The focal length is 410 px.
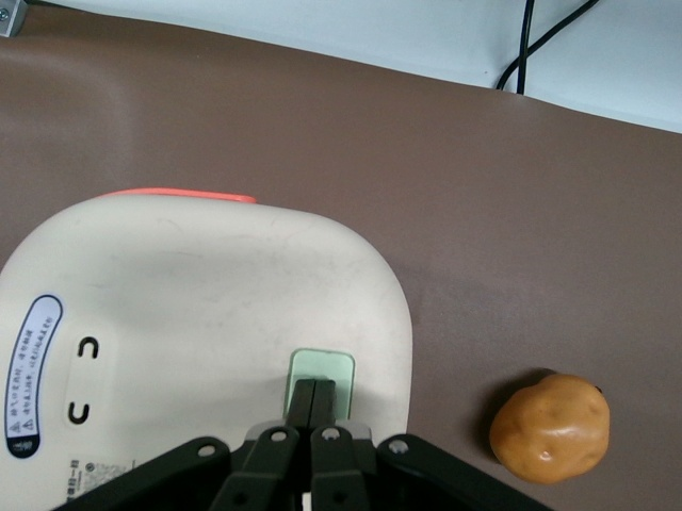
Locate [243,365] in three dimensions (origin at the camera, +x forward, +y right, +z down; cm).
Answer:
(16.4, -4.1, 4.4)

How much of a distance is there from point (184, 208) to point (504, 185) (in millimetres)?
280

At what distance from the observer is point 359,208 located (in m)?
0.358

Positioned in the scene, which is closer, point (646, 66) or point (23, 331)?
point (23, 331)

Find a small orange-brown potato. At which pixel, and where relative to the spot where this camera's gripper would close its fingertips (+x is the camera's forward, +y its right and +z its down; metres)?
(551,426), offset (0.135, 0.156, 0.068)

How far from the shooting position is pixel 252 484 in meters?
0.083

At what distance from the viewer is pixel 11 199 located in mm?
361

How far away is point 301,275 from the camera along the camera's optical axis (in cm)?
17.0

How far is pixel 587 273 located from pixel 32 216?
489 mm

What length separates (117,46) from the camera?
0.372 metres

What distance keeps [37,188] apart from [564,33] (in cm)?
49.9

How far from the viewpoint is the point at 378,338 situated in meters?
0.168

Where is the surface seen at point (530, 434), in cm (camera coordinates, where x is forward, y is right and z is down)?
(29.1, 13.2, 12.8)

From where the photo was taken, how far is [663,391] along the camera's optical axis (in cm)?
34.4

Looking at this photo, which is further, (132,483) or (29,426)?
(29,426)

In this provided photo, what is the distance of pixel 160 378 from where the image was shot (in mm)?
164

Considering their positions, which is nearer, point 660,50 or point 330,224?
point 330,224

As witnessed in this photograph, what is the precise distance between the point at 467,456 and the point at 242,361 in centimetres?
25.7

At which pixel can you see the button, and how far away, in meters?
(325, 362), 0.164 meters
